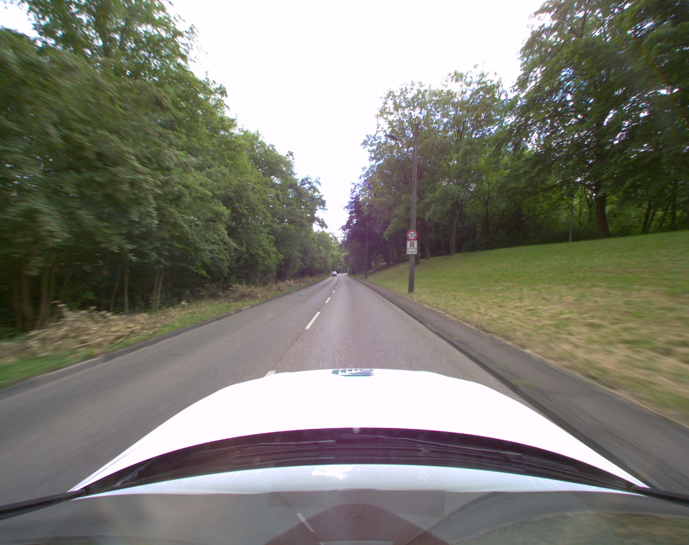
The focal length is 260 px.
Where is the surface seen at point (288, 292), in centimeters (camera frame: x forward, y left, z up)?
(1915, 454, -161)

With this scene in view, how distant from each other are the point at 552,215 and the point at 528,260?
21345 millimetres

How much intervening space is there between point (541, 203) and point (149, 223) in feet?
120

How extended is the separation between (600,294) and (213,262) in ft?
51.2

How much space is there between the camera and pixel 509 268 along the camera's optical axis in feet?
44.9

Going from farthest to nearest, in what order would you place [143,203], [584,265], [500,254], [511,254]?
[500,254]
[511,254]
[584,265]
[143,203]

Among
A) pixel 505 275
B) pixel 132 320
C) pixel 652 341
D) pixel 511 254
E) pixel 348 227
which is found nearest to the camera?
pixel 652 341

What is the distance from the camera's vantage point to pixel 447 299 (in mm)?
10213

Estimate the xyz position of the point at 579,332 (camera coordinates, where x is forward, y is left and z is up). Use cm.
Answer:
(488, -436, -114)

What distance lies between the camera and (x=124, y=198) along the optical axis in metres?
6.64

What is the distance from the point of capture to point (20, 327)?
6.84m

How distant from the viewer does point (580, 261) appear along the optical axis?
33.6 feet

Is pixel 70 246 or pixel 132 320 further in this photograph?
pixel 70 246

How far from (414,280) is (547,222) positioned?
62.8 feet

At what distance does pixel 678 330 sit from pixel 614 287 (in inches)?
118

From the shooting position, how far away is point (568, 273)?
9.20 meters

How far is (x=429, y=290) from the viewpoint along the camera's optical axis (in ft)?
46.0

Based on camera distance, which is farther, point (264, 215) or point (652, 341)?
point (264, 215)

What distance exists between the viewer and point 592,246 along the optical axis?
1269 centimetres

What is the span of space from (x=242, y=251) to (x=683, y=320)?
16.9 meters

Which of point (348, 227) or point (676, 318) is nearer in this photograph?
point (676, 318)

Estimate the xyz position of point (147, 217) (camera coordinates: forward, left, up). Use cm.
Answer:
(705, 552, 145)

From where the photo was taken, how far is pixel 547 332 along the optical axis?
5064 mm
